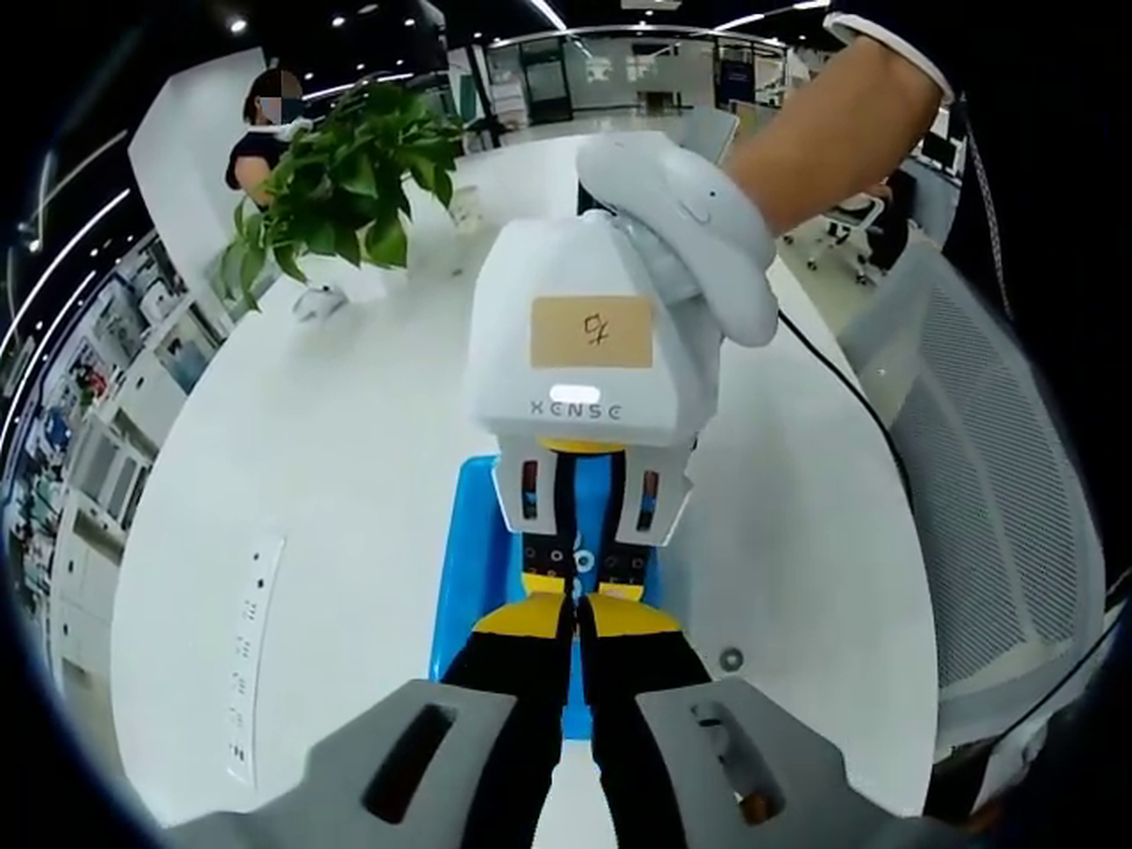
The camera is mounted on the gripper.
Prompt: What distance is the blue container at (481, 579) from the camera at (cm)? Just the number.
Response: 23.1

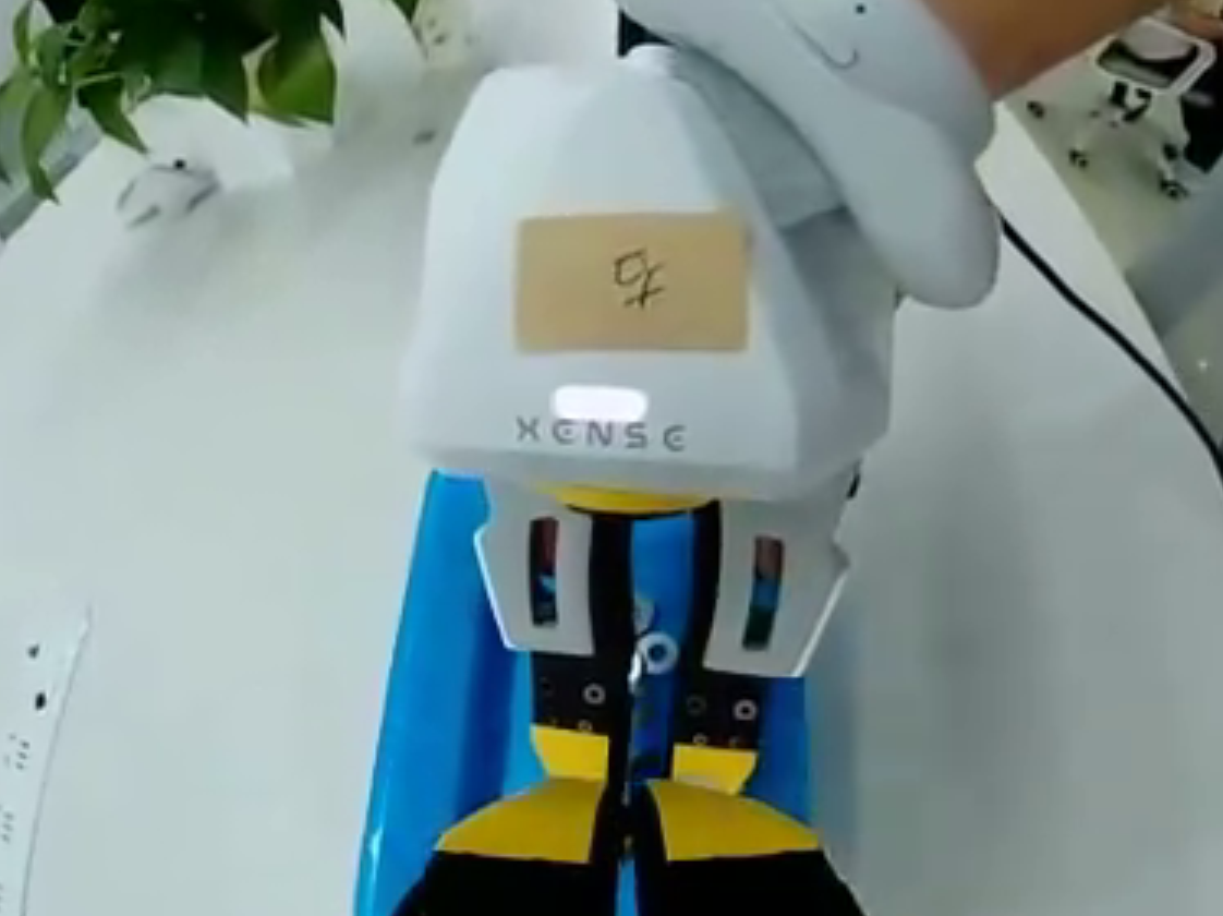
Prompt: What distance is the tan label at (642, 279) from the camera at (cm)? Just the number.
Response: 7.2

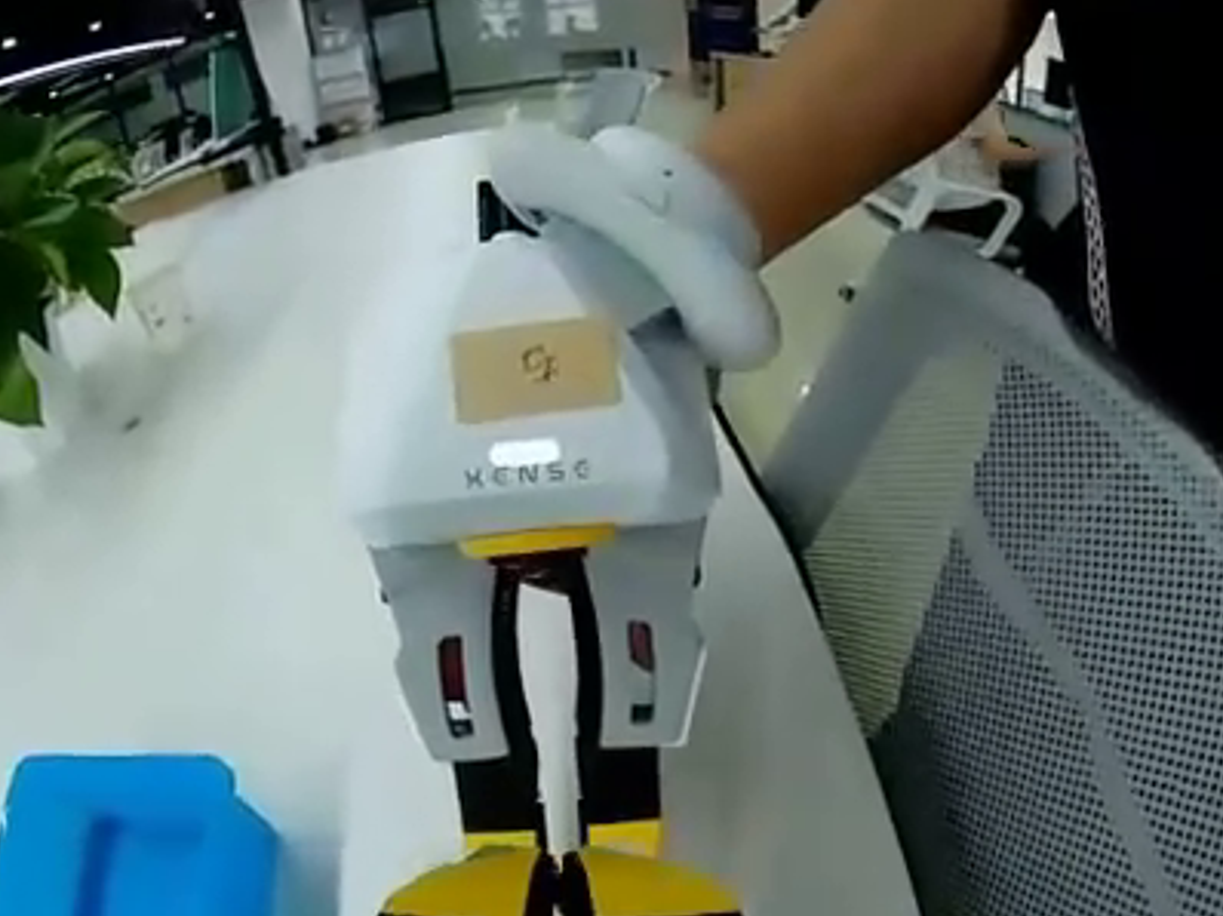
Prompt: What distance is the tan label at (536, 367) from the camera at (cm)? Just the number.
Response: 9.5

